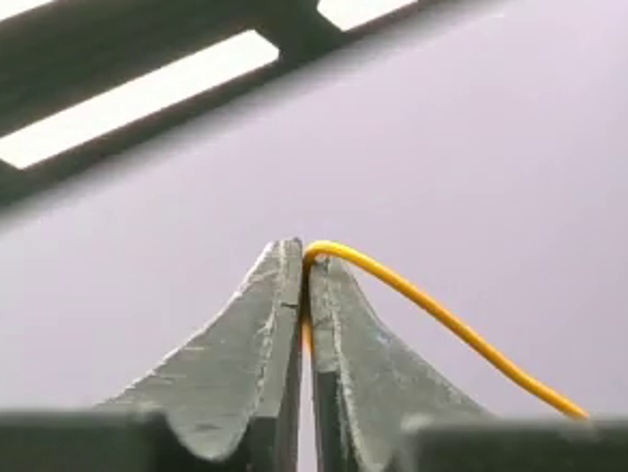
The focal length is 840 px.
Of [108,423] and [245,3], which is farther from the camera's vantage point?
[245,3]

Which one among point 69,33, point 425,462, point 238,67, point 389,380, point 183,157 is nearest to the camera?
point 425,462

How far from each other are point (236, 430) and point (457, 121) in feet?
2.535

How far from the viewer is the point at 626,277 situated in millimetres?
804

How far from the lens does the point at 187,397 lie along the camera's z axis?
0.265ft

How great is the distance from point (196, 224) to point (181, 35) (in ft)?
6.978

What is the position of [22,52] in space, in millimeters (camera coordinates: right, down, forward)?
(-855, -537, 2424)

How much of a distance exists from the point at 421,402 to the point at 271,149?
709 mm

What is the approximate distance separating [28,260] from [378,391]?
27.08 inches

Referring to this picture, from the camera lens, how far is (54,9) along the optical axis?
2345 mm

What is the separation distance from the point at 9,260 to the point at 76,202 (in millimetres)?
74

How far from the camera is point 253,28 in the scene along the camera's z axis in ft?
9.592

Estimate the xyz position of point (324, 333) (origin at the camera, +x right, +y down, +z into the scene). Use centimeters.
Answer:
(0.1, 1.1, 10.1)

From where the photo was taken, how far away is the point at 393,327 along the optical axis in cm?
75.5

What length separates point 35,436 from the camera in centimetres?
3.4

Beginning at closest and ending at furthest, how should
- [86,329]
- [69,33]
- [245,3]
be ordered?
[86,329]
[69,33]
[245,3]

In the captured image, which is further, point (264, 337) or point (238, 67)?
point (238, 67)

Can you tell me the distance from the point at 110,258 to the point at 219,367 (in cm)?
66.6

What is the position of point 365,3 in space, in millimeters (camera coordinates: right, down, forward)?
(194, -876, 3109)

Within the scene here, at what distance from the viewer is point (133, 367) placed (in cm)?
71.5

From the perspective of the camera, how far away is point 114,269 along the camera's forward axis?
0.732m

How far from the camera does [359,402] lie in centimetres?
8.0
